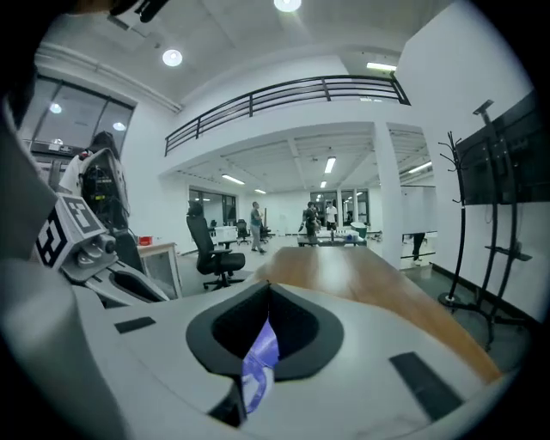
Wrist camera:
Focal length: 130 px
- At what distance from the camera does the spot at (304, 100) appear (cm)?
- The camera sees the spot at (304, 100) at a depth of 189.1 cm.
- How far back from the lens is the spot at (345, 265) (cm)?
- The range from the camera to the spot at (345, 265) is 50.7 cm.
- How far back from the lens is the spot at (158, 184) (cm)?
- Along the camera's viewing axis, the spot at (158, 184) is 314.6 cm out.
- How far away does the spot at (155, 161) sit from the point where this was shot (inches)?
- Along the camera's viewing axis, the spot at (155, 161) is 115.8 in out.
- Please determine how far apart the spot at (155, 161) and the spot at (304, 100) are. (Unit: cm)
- The spot at (155, 161) and the spot at (304, 100) are 427.3 cm apart.
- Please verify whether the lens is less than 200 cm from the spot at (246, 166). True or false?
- false
